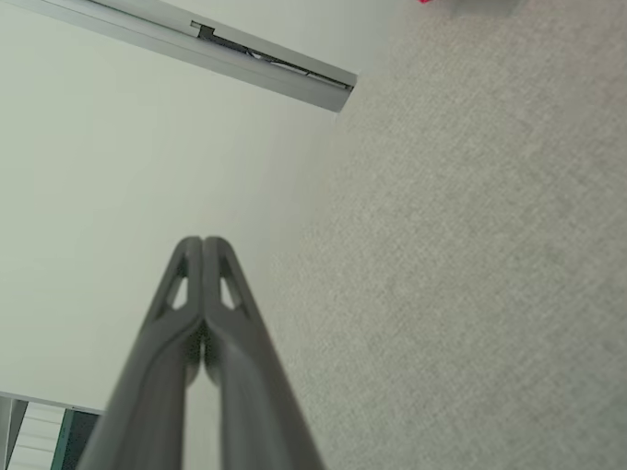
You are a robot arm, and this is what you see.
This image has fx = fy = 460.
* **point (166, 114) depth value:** 67.3 centimeters
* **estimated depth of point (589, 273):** 17.9 centimeters
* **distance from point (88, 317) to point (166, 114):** 51.8 centimeters
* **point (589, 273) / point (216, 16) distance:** 57.8 centimeters
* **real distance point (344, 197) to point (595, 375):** 21.1 centimeters
